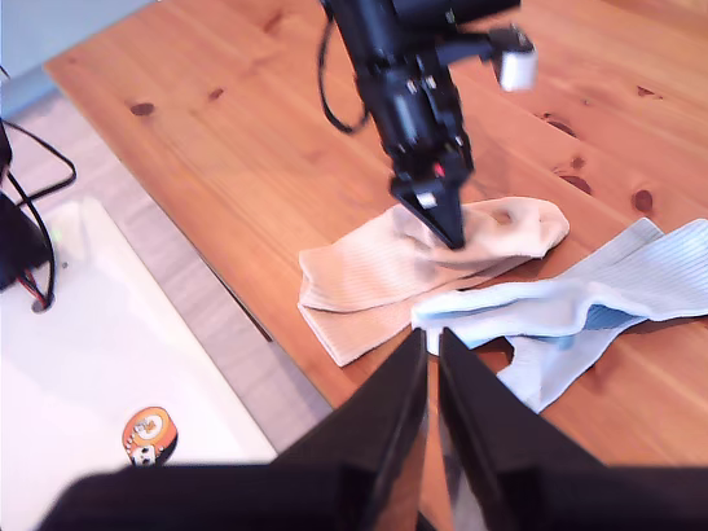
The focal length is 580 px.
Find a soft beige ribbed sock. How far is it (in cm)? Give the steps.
Position in the image: (364, 284)
Edges: (305, 318), (523, 198)
Span in the image = √((523 - 305)² + (318 - 198)²) = 249 px
Physical span ≈ 20.2 cm
Distance = focal length · physical span / span in the image = 580 · 20.2 / 249 = 47.1 cm
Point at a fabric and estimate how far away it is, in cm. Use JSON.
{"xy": [559, 323], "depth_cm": 38.6}
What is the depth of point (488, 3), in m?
0.347
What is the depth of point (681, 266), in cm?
42.9
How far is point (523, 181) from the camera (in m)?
0.519
